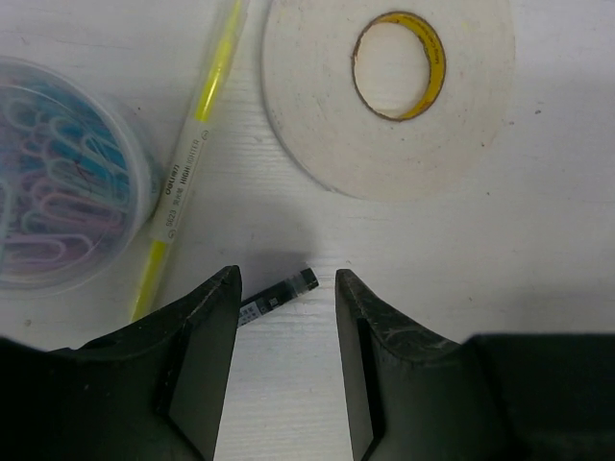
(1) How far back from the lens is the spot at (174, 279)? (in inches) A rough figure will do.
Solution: 6 in
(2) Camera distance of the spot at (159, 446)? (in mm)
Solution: 75 mm
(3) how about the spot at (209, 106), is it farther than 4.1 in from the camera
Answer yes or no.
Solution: yes
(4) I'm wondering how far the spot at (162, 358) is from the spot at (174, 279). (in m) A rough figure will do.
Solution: 0.09 m
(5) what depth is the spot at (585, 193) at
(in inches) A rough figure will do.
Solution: 8 in
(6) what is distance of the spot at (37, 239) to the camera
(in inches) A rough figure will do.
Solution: 4 in
